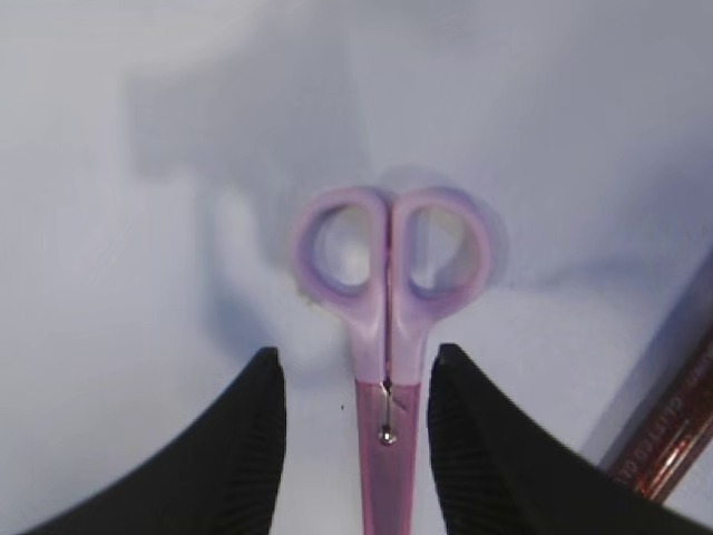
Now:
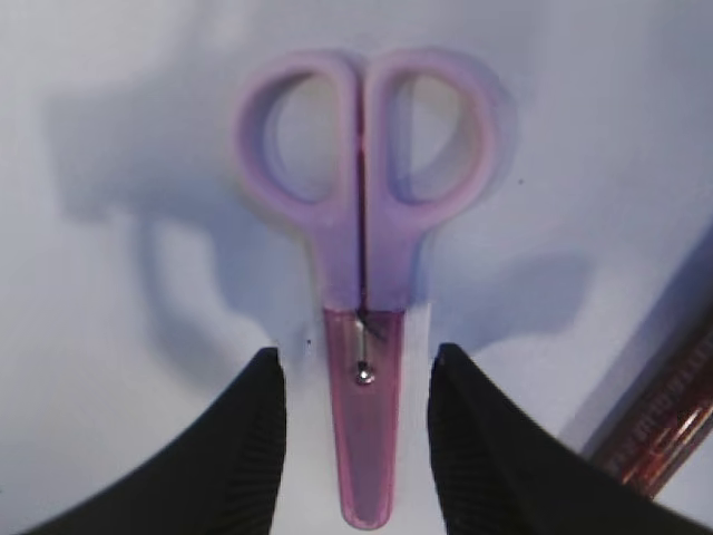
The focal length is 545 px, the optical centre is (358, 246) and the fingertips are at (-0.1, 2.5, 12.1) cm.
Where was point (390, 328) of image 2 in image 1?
[409, 400]
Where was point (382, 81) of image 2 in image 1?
[406, 213]
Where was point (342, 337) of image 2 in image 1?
[370, 404]
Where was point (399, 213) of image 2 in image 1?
[417, 307]
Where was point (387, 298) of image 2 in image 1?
[407, 374]
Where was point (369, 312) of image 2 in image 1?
[392, 384]
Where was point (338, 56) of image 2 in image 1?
[374, 193]
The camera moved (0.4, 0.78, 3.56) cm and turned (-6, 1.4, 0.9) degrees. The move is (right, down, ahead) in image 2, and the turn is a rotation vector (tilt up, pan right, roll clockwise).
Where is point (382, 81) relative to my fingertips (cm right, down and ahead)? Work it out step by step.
In image 1: (406, 213)
Lens distortion: small
With the camera's turn undone = (406, 213) rotated by (6, -1.4, -0.9) degrees = (392, 155)
Parallax in y = 155 - 81 = 74 px
Pixels from centre = 155 - 246 = -91 px
Depth = (focal length * move down - pixels from centre * move ahead) / parallax = (545 * 0.78 - (-91) * 3.56) / 74 = (425.1 - (-323.96)) / 74 = 749.06 / 74 = 10.1 cm
Right of the camera = (x - centre x) * depth / focal length = (382 - 358) * 10.1 / 545 = 0.4 cm
Down from the camera = (y - centre y) * depth / focal length = (81 - 246) * 10.1 / 545 = -3.1 cm
From the fingertips = (right, down, depth) - fingertips = (0.4, -3.1, 10.1) - (-0.1, 2.5, 12.1) = (0.5, -5.6, -2.0) cm
If I closed now, would that point be between the fingertips? no
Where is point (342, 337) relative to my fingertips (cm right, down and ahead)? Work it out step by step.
In image 1: (370, 404)
Lens distortion: small
With the camera's turn undone = (370, 404) rotated by (6, -1.4, -0.9) degrees = (359, 344)
Parallax in x = 359 - 342 = 17 px
Pixels from centre = 359 - 358 = 1 px
Depth = (focal length * move right - pixels from centre * move ahead) / parallax = (545 * 0.4 - 1 * 3.56) / 17 = (218 - 3.56) / 17 = 214.44 / 17 = 12.6 cm
Right of the camera = (x - centre x) * depth / focal length = (342 - 358) * 12.6 / 545 = -0.4 cm
Down from the camera = (y - centre y) * depth / focal length = (337 - 246) * 12.6 / 545 = 2.1 cm
From the fingertips = (right, down, depth) - fingertips = (-0.4, 2.1, 12.6) - (-0.1, 2.5, 12.1) = (-0.3, -0.4, 0.5) cm
If I closed now, would that point be between the fingertips? maybe
